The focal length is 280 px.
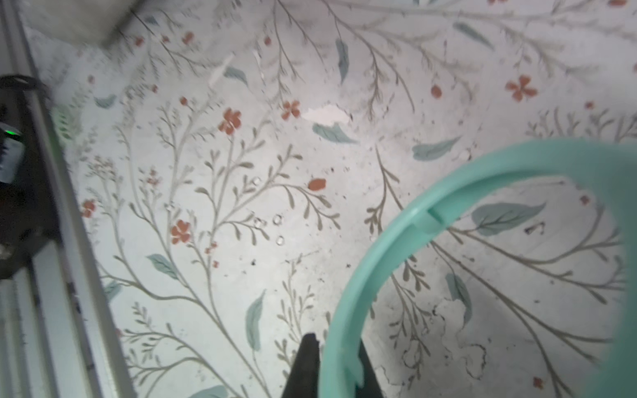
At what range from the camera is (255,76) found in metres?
0.20

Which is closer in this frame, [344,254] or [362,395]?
[362,395]

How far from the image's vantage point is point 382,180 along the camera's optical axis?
0.15 meters

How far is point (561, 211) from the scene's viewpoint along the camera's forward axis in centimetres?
12.1

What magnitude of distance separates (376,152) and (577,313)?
0.368 ft

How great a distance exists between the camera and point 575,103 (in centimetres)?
13.0

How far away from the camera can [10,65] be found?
31.9 centimetres

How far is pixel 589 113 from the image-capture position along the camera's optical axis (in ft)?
0.42

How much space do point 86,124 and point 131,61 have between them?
0.07m

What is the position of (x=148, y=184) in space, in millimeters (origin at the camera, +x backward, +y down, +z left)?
(-208, -10, 123)

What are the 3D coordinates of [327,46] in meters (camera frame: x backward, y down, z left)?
(-0.189, -0.098, -0.007)

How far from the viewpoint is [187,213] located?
0.622 ft

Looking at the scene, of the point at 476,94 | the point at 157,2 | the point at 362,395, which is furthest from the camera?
the point at 157,2

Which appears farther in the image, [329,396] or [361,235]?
[361,235]

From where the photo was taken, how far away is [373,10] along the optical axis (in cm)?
18.4

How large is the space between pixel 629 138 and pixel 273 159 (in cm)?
18.1

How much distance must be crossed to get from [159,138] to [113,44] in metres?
0.13
